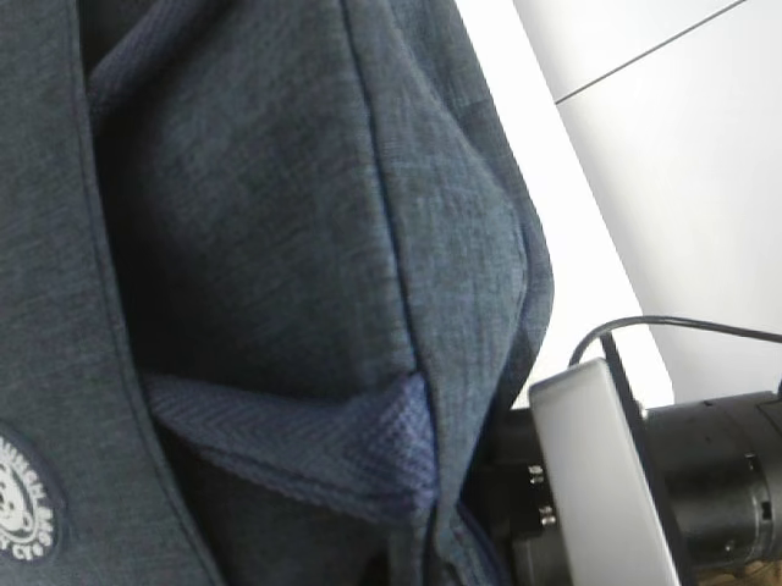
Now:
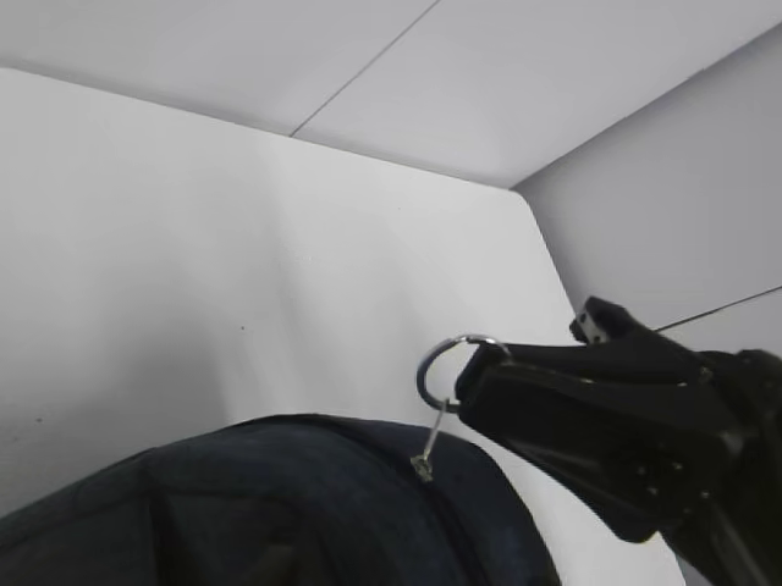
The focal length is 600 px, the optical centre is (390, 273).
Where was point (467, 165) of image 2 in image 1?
out of view
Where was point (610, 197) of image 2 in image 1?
out of view
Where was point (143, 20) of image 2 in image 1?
out of view
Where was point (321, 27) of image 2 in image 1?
out of view
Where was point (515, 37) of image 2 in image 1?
out of view
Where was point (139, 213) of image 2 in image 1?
out of view
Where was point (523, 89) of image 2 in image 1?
out of view
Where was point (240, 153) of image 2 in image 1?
out of view
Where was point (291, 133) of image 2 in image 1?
out of view
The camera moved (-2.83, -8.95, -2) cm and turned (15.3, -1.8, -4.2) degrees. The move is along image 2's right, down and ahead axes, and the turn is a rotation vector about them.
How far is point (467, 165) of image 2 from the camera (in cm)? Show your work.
Same point in image 1: out of view, so can't triangulate
Depth by eye ≈ 73.7 cm
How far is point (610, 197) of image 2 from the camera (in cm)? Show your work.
Same point in image 1: out of view, so can't triangulate
Depth by eye ≈ 79.3 cm
